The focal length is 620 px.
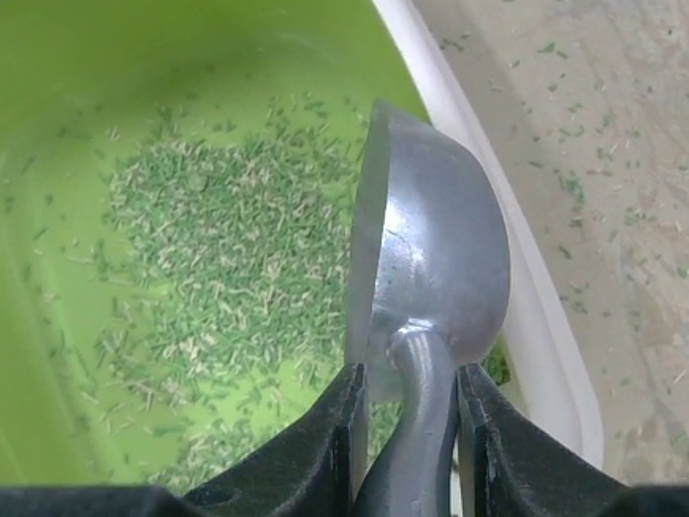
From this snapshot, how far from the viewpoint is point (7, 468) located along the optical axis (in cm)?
31.0

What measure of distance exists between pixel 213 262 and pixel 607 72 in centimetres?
27.4

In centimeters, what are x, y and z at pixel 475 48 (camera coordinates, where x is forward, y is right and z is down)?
(40.0, 8.4, -13.3)

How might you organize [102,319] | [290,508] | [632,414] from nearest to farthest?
[290,508]
[632,414]
[102,319]

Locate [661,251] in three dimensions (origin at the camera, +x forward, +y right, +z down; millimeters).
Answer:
(366, 195, -5)

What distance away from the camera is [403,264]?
151 millimetres

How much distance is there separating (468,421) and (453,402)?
1.7cm

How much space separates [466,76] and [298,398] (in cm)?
22.4

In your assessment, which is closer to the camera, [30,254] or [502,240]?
[502,240]

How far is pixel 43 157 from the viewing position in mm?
392

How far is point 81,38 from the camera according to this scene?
14.39 inches

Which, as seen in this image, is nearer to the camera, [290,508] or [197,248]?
[290,508]

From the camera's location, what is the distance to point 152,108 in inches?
15.58

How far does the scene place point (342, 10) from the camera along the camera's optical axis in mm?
362

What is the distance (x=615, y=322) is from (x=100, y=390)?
302 millimetres

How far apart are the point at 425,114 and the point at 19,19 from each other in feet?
0.738

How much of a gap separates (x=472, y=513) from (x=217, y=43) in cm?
35.3

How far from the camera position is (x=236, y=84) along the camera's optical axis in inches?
15.61

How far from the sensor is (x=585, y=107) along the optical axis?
1.273ft

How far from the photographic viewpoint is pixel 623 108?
38.7 cm

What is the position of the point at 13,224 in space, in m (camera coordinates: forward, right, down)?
(0.383, -0.190, -0.019)

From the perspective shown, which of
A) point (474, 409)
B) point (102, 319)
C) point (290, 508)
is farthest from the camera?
point (102, 319)

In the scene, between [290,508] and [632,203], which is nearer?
[290,508]
